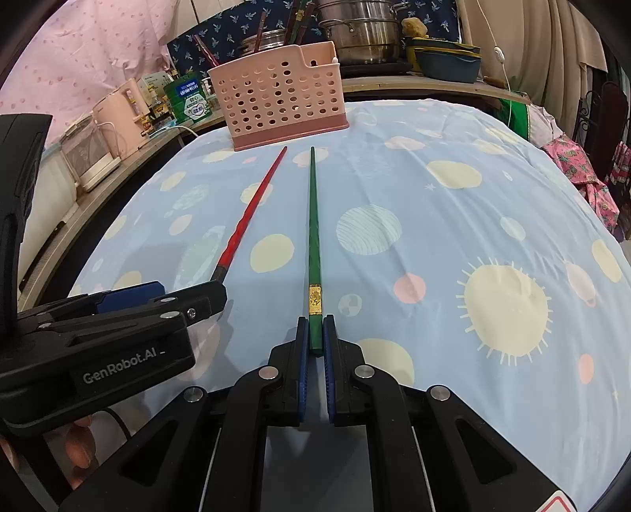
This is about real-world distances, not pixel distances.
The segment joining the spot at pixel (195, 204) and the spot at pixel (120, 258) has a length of 4.6 inches.
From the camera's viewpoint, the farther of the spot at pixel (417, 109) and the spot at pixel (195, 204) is the spot at pixel (417, 109).
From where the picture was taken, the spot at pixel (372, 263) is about 5.8 inches away.
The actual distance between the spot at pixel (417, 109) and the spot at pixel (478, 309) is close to 16.1 inches.
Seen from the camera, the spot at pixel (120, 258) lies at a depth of 8.7 inches.
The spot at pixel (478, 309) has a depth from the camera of 4.4 inches.
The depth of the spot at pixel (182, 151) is 17.3 inches.
